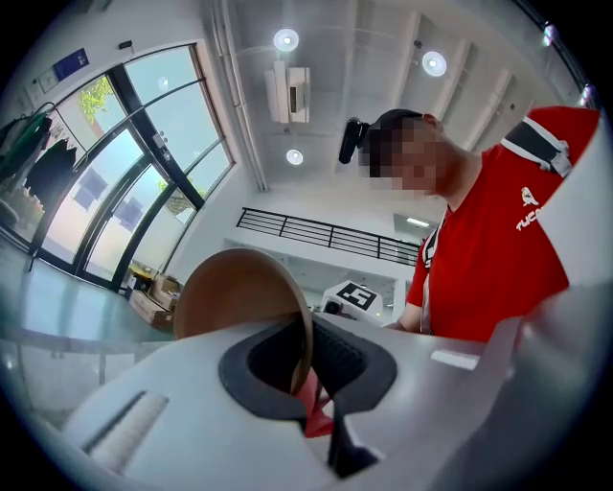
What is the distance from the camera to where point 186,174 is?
2.46m

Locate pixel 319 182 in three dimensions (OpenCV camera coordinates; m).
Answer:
(0.664, -2.154, 5.074)

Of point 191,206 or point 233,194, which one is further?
point 233,194

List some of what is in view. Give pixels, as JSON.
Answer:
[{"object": "bowl", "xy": [238, 295]}]

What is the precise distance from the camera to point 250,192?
4.70 meters

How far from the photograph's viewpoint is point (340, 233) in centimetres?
419.7

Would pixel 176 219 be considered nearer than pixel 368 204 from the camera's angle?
Yes

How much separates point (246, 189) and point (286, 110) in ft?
8.68

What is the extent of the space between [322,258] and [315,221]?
1.20 m

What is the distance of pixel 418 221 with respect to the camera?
15.221 feet

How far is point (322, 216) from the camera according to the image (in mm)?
4442

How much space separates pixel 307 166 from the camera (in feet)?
16.41

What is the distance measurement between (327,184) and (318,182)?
0.32 meters

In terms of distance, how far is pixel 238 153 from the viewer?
359.7cm

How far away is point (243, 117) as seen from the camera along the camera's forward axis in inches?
110.18

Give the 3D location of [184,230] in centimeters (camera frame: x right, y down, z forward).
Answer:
(-271.2, -24.6, 282.3)

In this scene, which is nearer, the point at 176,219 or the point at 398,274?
the point at 176,219

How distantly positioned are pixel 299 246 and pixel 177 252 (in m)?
2.96
